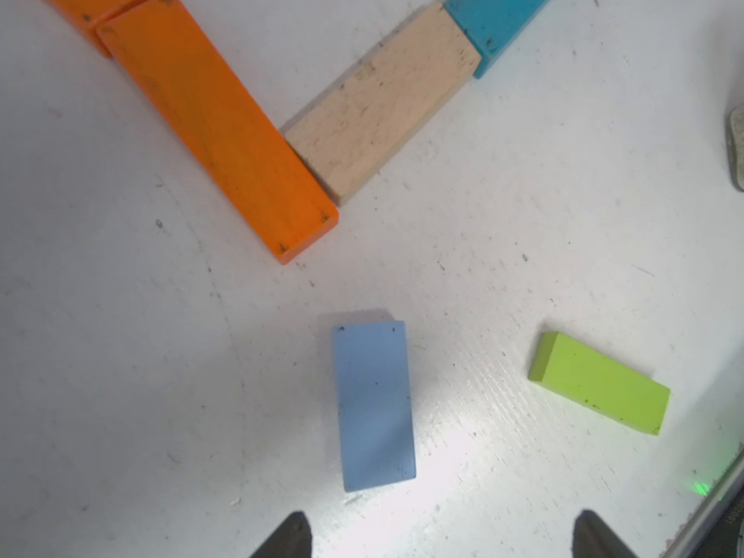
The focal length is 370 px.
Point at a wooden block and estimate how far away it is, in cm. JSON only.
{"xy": [381, 101], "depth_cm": 15.1}
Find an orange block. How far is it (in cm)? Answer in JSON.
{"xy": [214, 124], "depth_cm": 12.6}
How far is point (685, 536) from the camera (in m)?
0.202
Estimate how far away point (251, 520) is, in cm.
13.8
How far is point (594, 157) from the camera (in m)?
0.193
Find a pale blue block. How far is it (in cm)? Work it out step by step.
Position in the image: (373, 406)
Edge pixels: (338, 409), (411, 403)
Span in pixels = sqrt((411 - 338)^2 + (409 - 403)^2) = 73 px
True span: about 2.9 cm
Depth = focal length * true span / span in pixels = 370 * 2.9 / 73 = 14.7 cm
